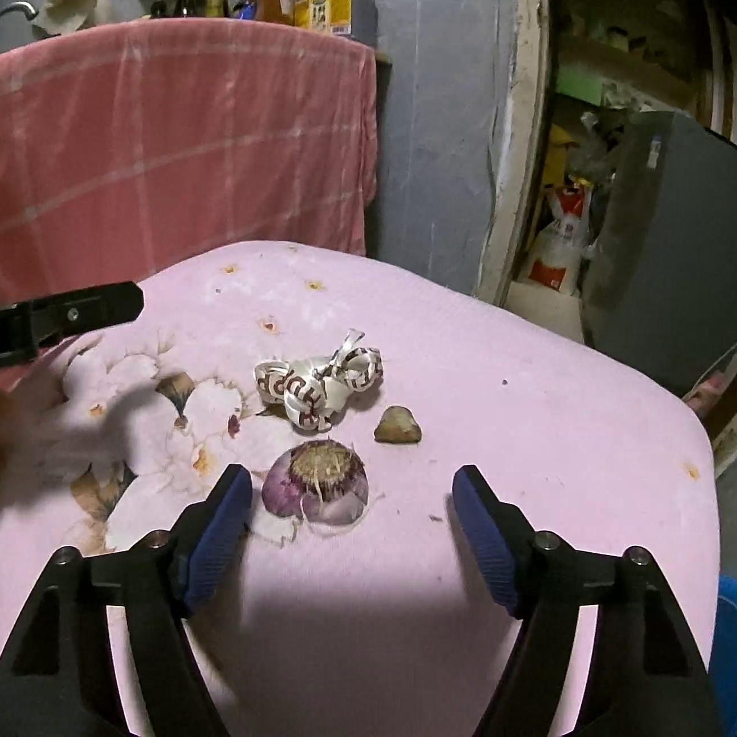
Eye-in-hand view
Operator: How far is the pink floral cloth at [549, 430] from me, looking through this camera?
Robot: The depth is 5.9 in.
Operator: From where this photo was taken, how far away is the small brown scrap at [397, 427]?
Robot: 5.9 in or so.
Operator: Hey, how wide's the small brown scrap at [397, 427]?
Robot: Roughly 0.7 in.
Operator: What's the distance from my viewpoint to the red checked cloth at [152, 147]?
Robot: Looks like 8.4 in.
